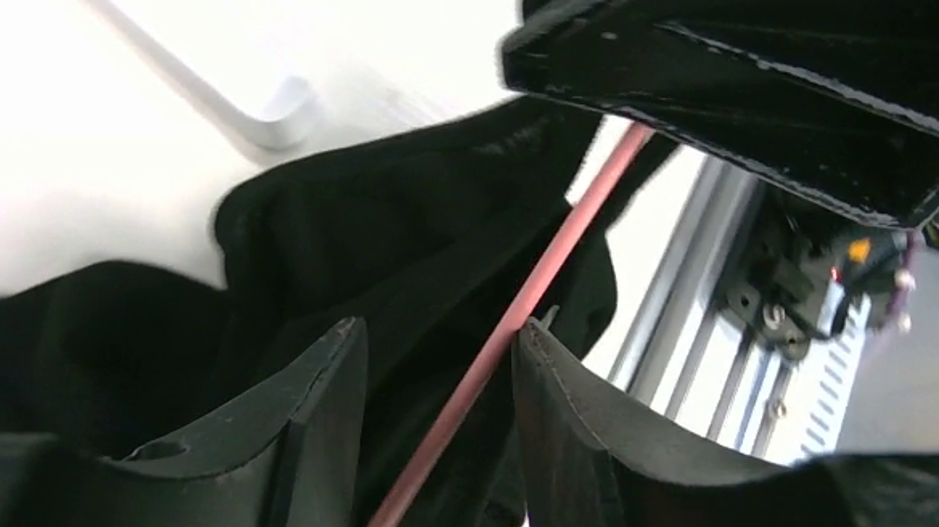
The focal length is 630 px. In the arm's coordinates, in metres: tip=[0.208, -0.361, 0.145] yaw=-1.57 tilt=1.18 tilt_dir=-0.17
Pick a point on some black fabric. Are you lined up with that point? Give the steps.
Black fabric: pixel (415, 232)
Going straight down, the gripper lands at: (321, 377)
Error right in the image ≈ 0.017 m
Error up in the image ≈ 0.045 m
Image right, in the arm's axes = (cos(yaw), sin(yaw)) = (cos(-1.57), sin(-1.57)) = (0.001, -1.000)
Image up, in the arm's axes = (-sin(yaw), cos(yaw)) = (1.000, 0.001)
Move = error right · image right + error up · image up = 0.017 · (0.001, -1.000) + 0.045 · (1.000, 0.001) = (0.045, -0.017) m
Goal = tip + move = (0.208, -0.361) + (0.045, -0.017) = (0.253, -0.378) m
Distance to move = √(0.045² + (-0.017)²) = 0.048 m
Lined up (within 0.02 m)? 0.048 ≥ 0.02, so no
